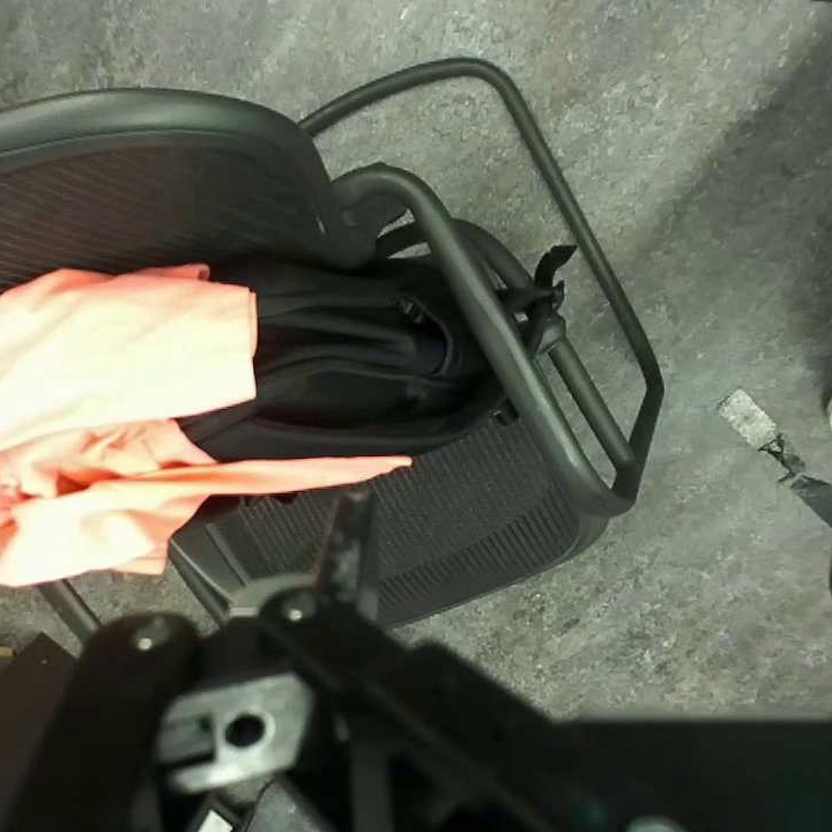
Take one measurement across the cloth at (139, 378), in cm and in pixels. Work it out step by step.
Actual span ≈ 18.1 cm
Opposite edges: (93, 273), (196, 509)
Span in the image = √((196 - 93)² + (509 - 273)²) = 257 px
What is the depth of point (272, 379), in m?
0.570
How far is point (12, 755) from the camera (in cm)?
164.6
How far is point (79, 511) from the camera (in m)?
0.556
